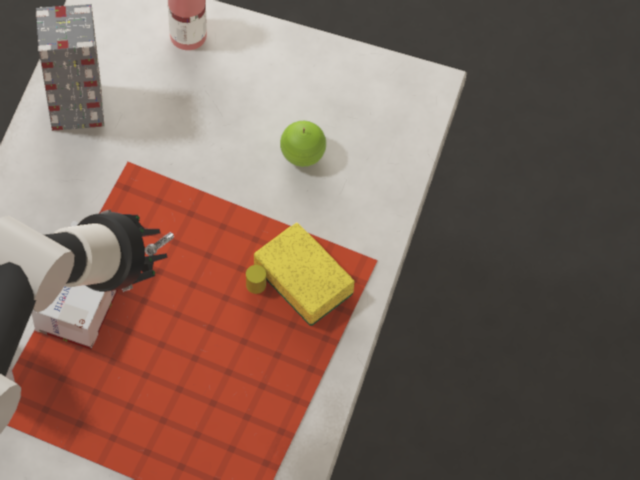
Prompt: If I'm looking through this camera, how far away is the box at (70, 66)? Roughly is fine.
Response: 2.6 m

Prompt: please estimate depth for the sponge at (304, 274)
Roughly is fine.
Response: 2.6 m

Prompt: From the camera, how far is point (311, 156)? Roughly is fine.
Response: 2.7 m

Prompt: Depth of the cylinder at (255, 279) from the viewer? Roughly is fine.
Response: 2.6 m

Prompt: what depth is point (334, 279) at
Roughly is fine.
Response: 2.6 m

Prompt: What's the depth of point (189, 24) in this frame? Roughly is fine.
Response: 2.7 m

